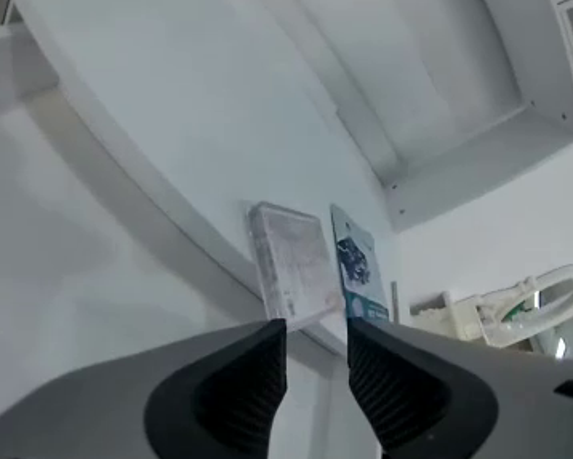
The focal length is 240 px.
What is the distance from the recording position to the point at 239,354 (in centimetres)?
7.6

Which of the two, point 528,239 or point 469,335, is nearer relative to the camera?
point 528,239

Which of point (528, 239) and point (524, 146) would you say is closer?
point (524, 146)

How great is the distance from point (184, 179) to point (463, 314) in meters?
1.33

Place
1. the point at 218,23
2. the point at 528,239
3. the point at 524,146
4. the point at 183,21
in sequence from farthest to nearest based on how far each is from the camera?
the point at 528,239
the point at 524,146
the point at 218,23
the point at 183,21

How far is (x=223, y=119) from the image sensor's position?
0.18 meters

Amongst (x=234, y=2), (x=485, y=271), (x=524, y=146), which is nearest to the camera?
(x=234, y=2)

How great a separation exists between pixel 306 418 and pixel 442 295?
1.04m

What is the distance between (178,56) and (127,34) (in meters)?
0.05

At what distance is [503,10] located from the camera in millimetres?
285

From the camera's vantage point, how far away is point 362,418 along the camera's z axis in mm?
279

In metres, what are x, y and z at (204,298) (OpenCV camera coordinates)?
(-0.089, 0.075, 0.257)

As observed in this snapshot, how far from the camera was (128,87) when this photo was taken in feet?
0.39

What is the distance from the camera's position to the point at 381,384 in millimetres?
75

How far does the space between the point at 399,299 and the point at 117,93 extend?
0.42m

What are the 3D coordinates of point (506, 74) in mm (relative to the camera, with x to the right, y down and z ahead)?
(589, -413, 414)

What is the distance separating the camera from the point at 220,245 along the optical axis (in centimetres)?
14.3

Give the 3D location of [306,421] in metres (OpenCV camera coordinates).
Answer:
(0.020, 0.257, 0.282)

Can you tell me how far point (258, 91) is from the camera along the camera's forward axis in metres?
0.26

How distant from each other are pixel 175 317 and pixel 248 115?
20.7cm

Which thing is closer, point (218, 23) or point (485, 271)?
point (218, 23)

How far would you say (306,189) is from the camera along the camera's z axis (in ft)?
0.82

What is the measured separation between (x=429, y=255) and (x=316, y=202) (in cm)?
82.4
